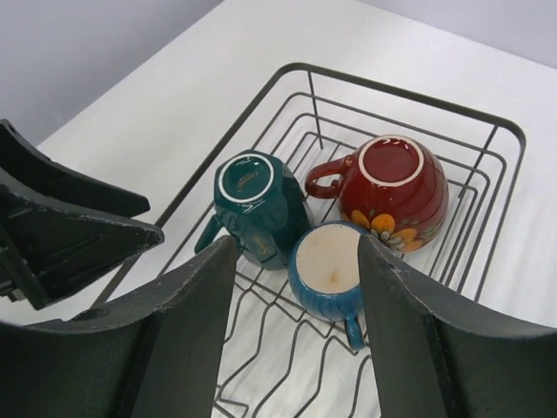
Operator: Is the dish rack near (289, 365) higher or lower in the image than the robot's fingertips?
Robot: Lower
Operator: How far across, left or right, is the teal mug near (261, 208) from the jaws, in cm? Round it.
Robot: 3 cm to the left
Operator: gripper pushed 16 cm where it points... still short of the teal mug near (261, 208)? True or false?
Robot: False
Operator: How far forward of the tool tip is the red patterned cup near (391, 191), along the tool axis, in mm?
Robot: 124 mm
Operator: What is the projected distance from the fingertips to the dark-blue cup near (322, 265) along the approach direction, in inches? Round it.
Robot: 3 in
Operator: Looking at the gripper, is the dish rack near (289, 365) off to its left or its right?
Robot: Left
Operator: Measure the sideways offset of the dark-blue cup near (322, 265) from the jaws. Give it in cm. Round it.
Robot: 2 cm to the right
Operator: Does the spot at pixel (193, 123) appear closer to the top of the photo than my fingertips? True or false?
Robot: True
